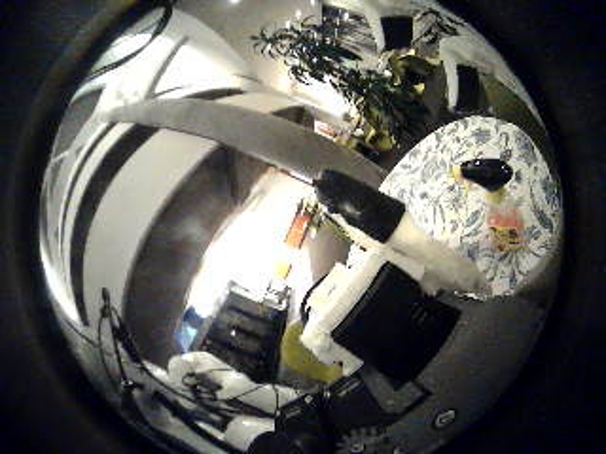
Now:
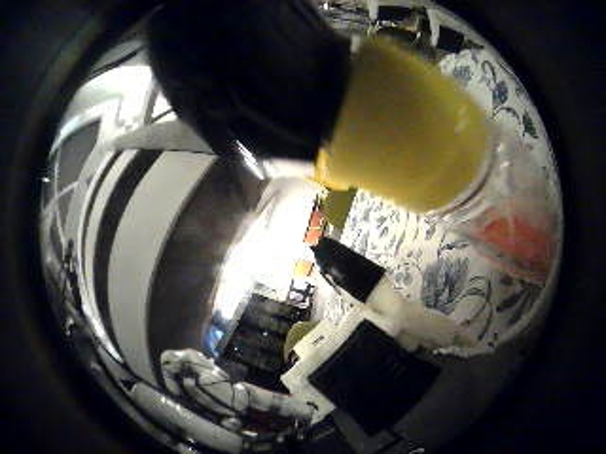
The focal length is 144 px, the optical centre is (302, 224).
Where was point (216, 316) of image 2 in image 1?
[190, 314]
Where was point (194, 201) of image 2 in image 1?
[186, 186]
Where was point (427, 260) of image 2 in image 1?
[452, 243]
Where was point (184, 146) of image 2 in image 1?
[185, 126]
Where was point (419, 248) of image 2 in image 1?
[445, 237]
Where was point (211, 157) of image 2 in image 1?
[209, 142]
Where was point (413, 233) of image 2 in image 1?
[439, 229]
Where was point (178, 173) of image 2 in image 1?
[174, 153]
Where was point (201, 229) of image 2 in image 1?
[188, 218]
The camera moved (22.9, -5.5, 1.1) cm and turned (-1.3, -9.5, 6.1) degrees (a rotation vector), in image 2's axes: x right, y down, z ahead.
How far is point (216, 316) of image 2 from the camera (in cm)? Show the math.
Match in image 1: (190, 314)
Lens distortion: too large to triangulate
Depth ≈ 303.5 cm
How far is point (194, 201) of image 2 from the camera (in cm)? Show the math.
Match in image 1: (186, 186)
Lens distortion: too large to triangulate
Depth ≈ 154.9 cm
